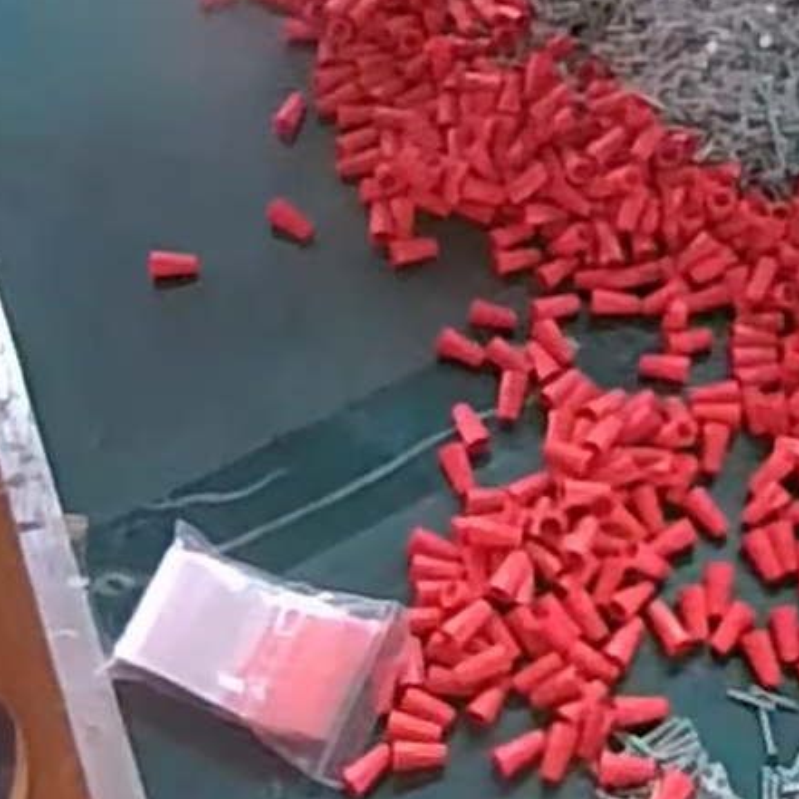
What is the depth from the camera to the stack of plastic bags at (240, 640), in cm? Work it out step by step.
Edge pixels: (149, 582), (383, 708)
Real size across the line of sight ≈ 11.2 cm
Apparent size = sqrt((383 - 149)^2 + (708 - 582)^2) = 266 px
Focal length ≈ 1440 px
Depth = focal length * real size / apparent size = 1440 * 11.2 / 266 = 60.6 cm
